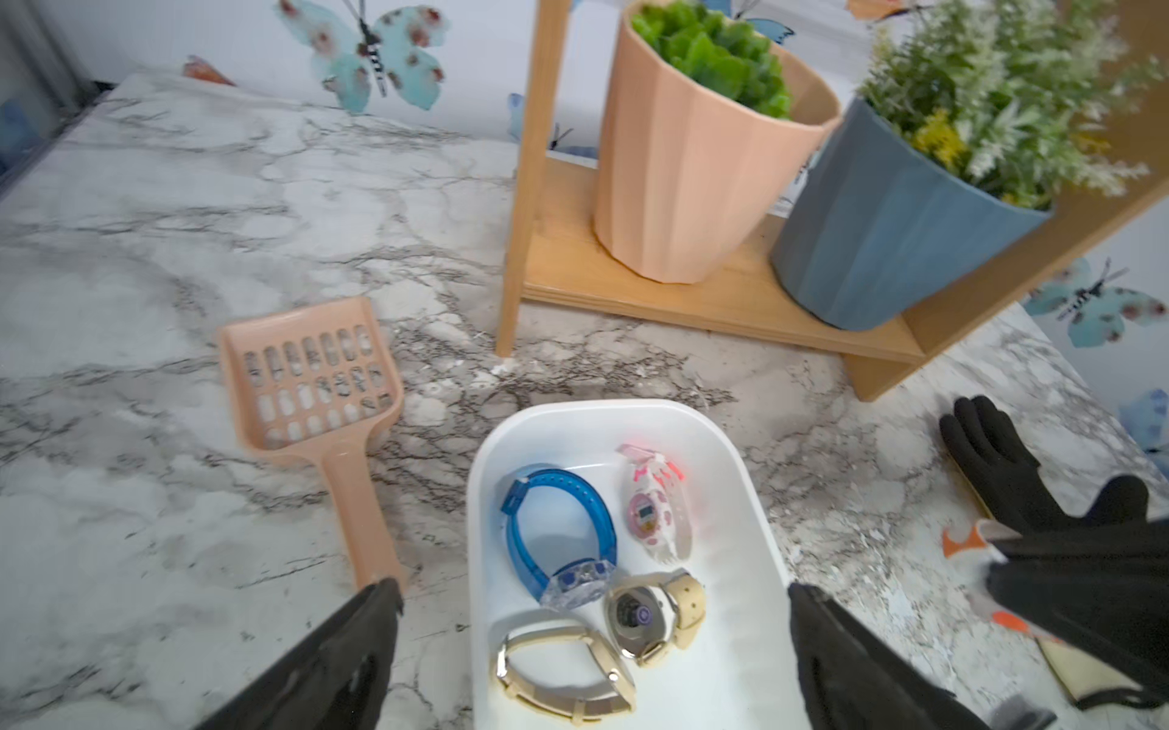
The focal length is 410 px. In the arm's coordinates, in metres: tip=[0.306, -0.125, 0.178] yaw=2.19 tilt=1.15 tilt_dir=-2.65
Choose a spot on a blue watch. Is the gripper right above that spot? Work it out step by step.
Blue watch: at (578, 584)
Where the gripper would land: (509, 664)
Gap right in the picture ≈ 0.029 m
Gap up in the picture ≈ 0.032 m
Picture right, in the arm's axes = (cos(yaw), sin(yaw)) = (cos(2.19), sin(2.19)) = (-0.580, 0.814)
Picture up, in the arm's axes = (-sin(yaw), cos(yaw)) = (-0.814, -0.580)
Move = gap right × picture right + gap up × picture up = 0.029 × (-0.580, 0.814) + 0.032 × (-0.814, -0.580) = (-0.043, 0.005) m
New position = tip + move = (0.306, -0.125) + (-0.043, 0.005) = (0.263, -0.120) m
Length of the move = √((-0.043)² + 0.005²) = 0.043 m
Lined up (within 0.02 m)? 0.043 ≥ 0.02, so no
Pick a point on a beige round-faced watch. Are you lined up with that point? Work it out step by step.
Beige round-faced watch: at (545, 701)
Where the gripper would land: (509, 664)
Gap right in the picture ≈ 0.020 m
Gap up in the picture ≈ -0.014 m
Picture right, in the arm's axes = (cos(yaw), sin(yaw)) = (cos(2.19), sin(2.19)) = (-0.580, 0.814)
Picture up, in the arm's axes = (-sin(yaw), cos(yaw)) = (-0.814, -0.580)
Move = gap right × picture right + gap up × picture up = 0.020 × (-0.580, 0.814) + (-0.014) × (-0.814, -0.580) = (0.000, 0.024) m
New position = tip + move = (0.306, -0.125) + (0.000, 0.024) = (0.306, -0.101) m
Length of the move = √(0.000² + 0.024²) = 0.024 m
Lined up (within 0.02 m)? 0.024 ≥ 0.02, so no
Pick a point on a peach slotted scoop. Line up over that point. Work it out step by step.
Peach slotted scoop: at (310, 373)
Where the gripper would land: (509, 664)
Gap right in the picture ≈ -0.151 m
Gap up in the picture ≈ 0.150 m
Picture right, in the arm's axes = (cos(yaw), sin(yaw)) = (cos(2.19), sin(2.19)) = (-0.580, 0.814)
Picture up, in the arm's axes = (-sin(yaw), cos(yaw)) = (-0.814, -0.580)
Move = gap right × picture right + gap up × picture up = -0.151 × (-0.580, 0.814) + 0.150 × (-0.814, -0.580) = (-0.035, -0.210) m
New position = tip + move = (0.306, -0.125) + (-0.035, -0.210) = (0.271, -0.335) m
Length of the move = √((-0.035)² + (-0.210)²) = 0.213 m
Already lined up (within 0.02 m)? 0.213 ≥ 0.02, so no
